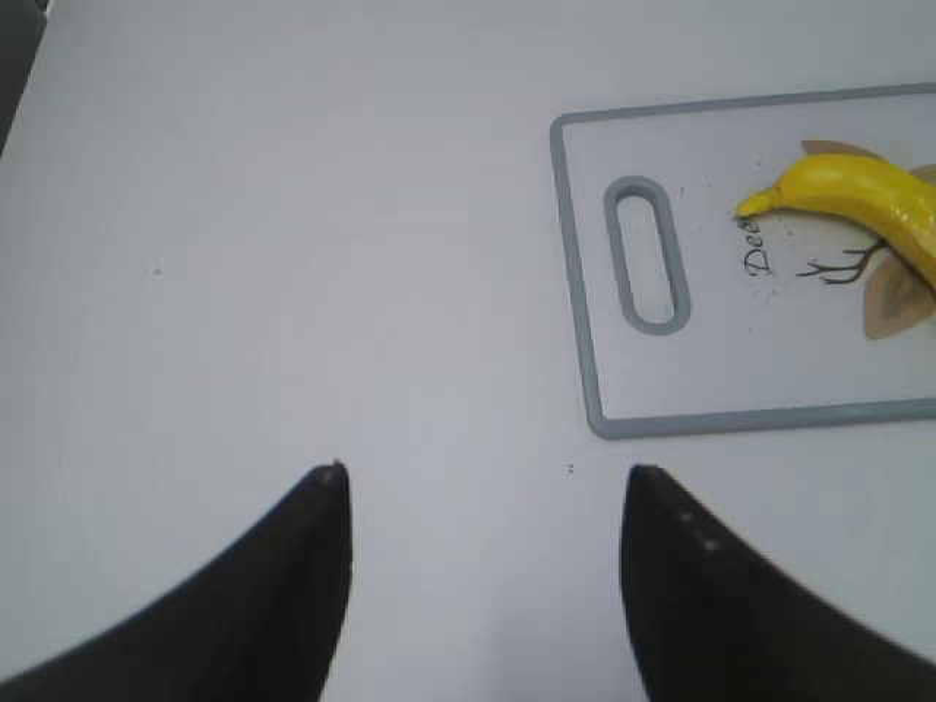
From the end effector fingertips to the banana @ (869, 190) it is 380 millimetres.
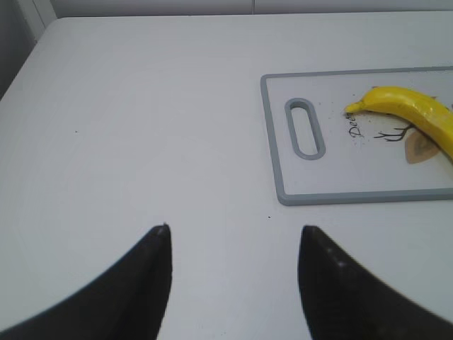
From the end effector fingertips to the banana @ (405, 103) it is 402 millimetres.
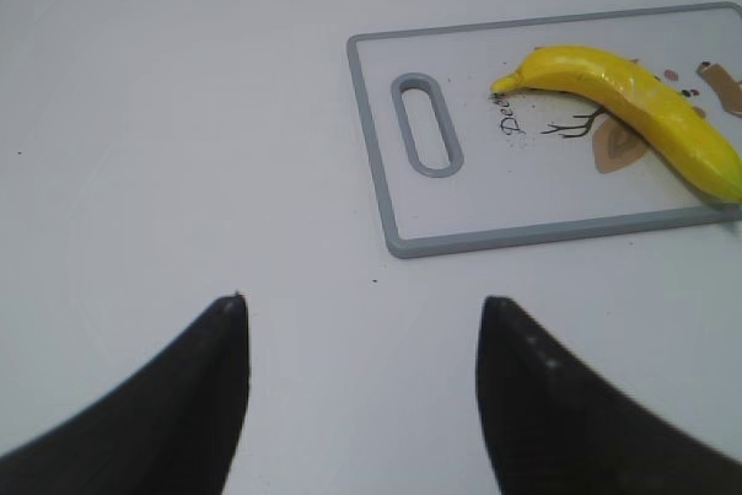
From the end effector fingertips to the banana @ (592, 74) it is 395 millimetres.
